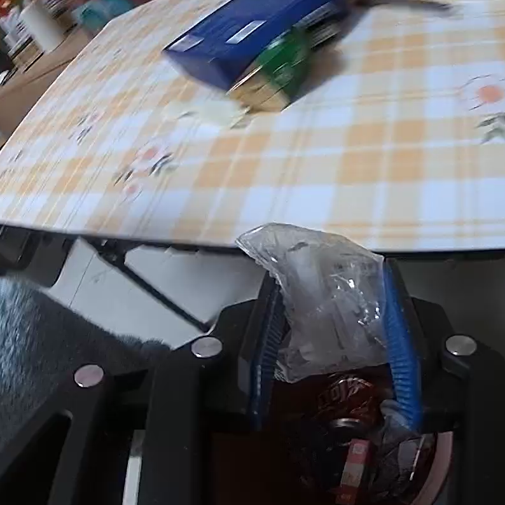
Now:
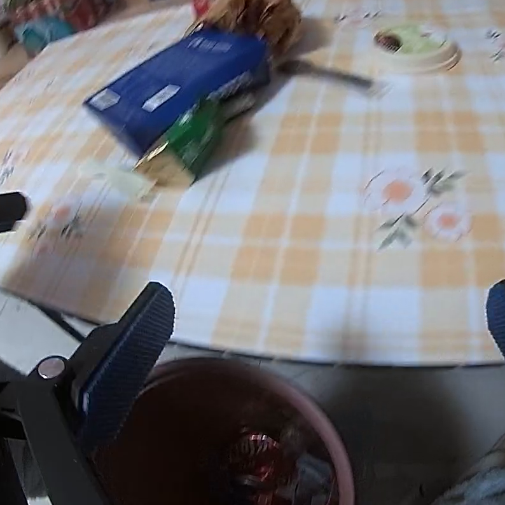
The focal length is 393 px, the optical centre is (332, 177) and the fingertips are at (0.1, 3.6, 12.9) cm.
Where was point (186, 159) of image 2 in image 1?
[280, 80]
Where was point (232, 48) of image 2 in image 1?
out of view
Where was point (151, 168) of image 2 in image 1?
[243, 94]
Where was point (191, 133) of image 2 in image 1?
[283, 55]
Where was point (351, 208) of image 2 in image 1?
[448, 111]
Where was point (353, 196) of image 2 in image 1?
[449, 101]
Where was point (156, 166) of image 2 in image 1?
[249, 91]
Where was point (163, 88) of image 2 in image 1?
[247, 24]
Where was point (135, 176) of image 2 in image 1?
[227, 104]
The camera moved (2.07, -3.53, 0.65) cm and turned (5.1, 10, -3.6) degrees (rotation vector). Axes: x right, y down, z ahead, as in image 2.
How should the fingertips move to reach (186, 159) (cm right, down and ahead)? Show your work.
Same point in image 1: (280, 80)
Lens distortion: small
Corrected for the turn = (280, 80) rotated by (-5.1, -10, 3.6) degrees = (215, 108)
Parallax in y = 108 - 159 = -51 px
Pixels from centre = 108 - 177 = -69 px
Depth = (focal length · move down - pixels from centre · move ahead) / parallax = (393 · (-3.53) - (-69) · 0.65) / (-51) = (-1387.29 - (-44.85)) / (-51) = -1342.44 / (-51) = 26.3 cm
Right of the camera ≈ -10.3 cm
Down from the camera ≈ -1.2 cm
From the fingertips = (right, down, depth) - fingertips = (-10.3, -1.2, 26.3) - (0.1, 3.6, 12.9) = (-10.4, -4.8, 13.4) cm
Would the fingertips close on that exact spot? no
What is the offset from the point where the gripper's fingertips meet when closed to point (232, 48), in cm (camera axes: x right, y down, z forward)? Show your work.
Same point in image 1: out of view, so can't triangulate
Depth by eye ≈ 33.1 cm
Right of the camera ≈ -9.0 cm
Down from the camera ≈ -11.6 cm
From the fingertips = (right, down, depth) - fingertips = (-9.0, -11.6, 33.1) - (0.1, 3.6, 12.9) = (-9.1, -15.2, 20.2) cm
Would the fingertips close on that exact spot? no
